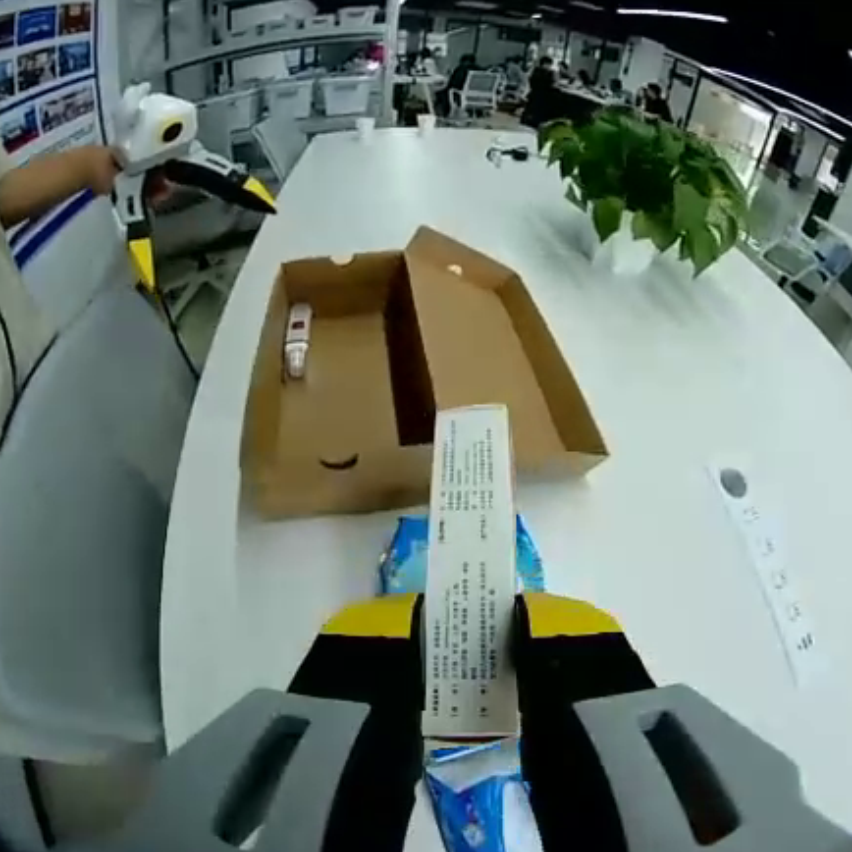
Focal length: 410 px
i want the long white printed carton at (474, 538) where the white remote-like strip at (764, 558) is. how far left/right, up/down and forward/back in camera terms? (Unit: cm) No need to be exact.
Answer:
31 centimeters right / 12 centimeters down / 22 centimeters forward
In this gripper camera view, is the long white printed carton at (474, 538) narrow enough to fit between fingers that open to 5 centimeters? Answer yes or no.
Answer:
yes
